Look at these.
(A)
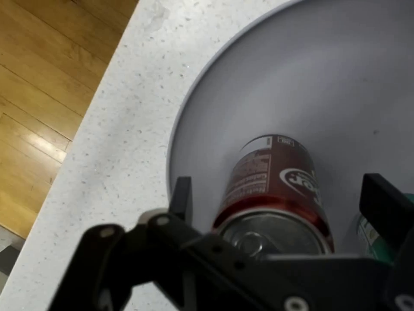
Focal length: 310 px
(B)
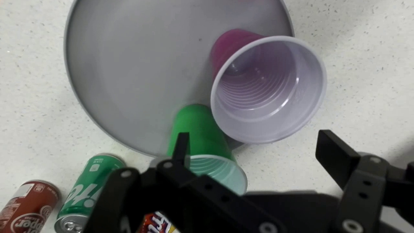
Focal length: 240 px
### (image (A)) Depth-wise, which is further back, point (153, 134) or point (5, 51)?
point (5, 51)

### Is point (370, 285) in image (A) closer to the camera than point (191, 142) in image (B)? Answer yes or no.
Yes.

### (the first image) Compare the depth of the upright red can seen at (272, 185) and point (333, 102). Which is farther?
point (333, 102)

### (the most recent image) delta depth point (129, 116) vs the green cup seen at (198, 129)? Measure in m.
0.063

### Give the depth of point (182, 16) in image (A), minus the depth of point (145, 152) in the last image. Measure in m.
-0.131

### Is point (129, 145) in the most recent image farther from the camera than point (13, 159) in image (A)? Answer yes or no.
No.

